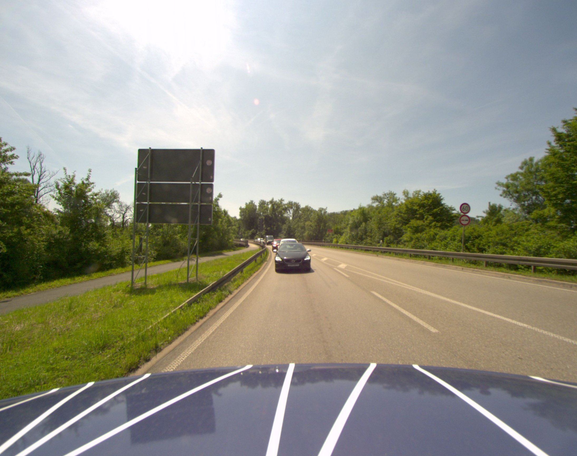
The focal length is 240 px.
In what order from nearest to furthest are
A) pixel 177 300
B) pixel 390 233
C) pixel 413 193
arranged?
1. pixel 177 300
2. pixel 390 233
3. pixel 413 193

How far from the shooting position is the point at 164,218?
9199mm

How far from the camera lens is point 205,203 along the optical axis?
9.07 m

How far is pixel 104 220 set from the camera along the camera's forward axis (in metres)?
14.9

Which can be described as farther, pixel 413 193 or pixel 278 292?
pixel 413 193

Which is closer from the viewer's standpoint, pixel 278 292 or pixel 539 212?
pixel 278 292

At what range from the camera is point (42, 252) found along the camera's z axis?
1160 centimetres

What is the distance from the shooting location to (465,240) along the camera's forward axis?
49.9ft

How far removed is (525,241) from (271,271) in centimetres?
1254

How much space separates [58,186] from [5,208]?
3.90 meters

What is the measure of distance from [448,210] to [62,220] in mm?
31296

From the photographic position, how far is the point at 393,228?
2435 cm

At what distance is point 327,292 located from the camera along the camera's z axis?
297 inches

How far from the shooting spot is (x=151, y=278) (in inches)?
459

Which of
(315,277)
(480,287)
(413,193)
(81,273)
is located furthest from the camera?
(413,193)

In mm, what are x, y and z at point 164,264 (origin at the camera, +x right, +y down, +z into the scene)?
(-8746, 2609, 17117)

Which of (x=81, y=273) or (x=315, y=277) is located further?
(x=81, y=273)

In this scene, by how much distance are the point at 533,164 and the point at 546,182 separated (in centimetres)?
3004

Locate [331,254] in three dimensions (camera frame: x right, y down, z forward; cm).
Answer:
(451, 278, 2483)

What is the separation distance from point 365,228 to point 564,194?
20761 millimetres

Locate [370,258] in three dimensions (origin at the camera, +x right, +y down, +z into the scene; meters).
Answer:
(6.51, 2.48, 18.83)

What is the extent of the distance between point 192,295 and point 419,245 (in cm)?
1775

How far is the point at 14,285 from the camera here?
32.4 feet
